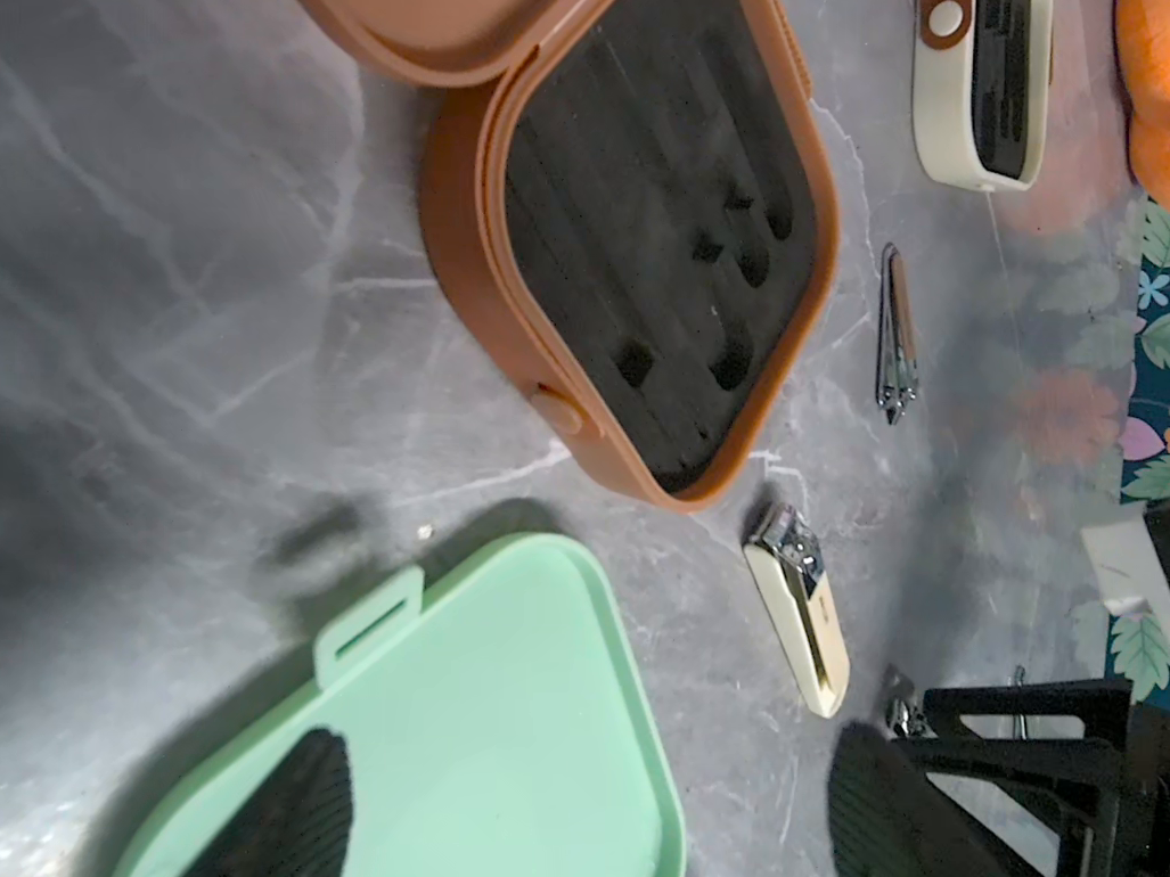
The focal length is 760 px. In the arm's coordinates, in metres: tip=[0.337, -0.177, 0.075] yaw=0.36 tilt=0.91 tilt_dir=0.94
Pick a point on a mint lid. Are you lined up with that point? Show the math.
Mint lid: pixel (498, 707)
Where the gripper would land if it went straight down: (360, 630)
Offset right in the picture: about 0.032 m
Offset up in the picture: about -0.025 m
Picture right, in the arm's axes = (cos(yaw), sin(yaw)) = (cos(0.36), sin(0.36)) = (0.936, 0.352)
Picture up, in the arm's axes = (-sin(yaw), cos(yaw)) = (-0.352, 0.936)
Move = offset right * picture right + offset up * picture up = 0.032 * (0.936, 0.352) + (-0.025) * (-0.352, 0.936) = (0.039, -0.012) m
Goal = tip + move = (0.337, -0.177) + (0.039, -0.012) = (0.376, -0.189) m
Distance to move = sqrt(0.039^2 + (-0.012)^2) = 0.041 m
Lined up (within 0.02 m)? 0.041 >= 0.02, so no
